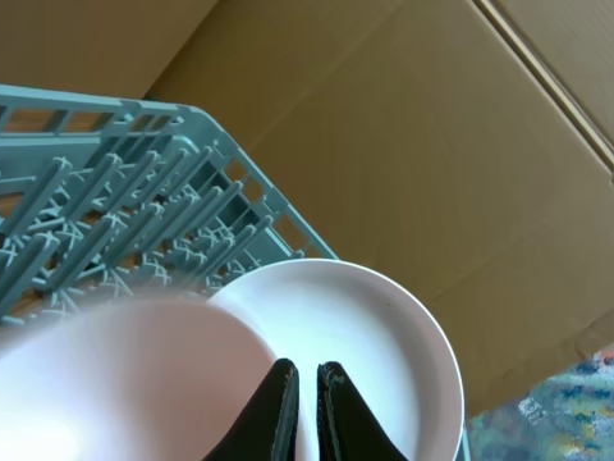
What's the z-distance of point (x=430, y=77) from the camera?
It's roughly 0.586 m from the lens.
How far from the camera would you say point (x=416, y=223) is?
Depth: 0.642 m.
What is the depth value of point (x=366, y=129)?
0.624 m, roughly.
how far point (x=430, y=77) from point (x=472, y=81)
Roughly 0.058 m.
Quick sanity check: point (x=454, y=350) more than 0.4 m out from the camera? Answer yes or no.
Yes
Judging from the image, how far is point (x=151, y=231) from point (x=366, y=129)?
About 0.358 m apart.
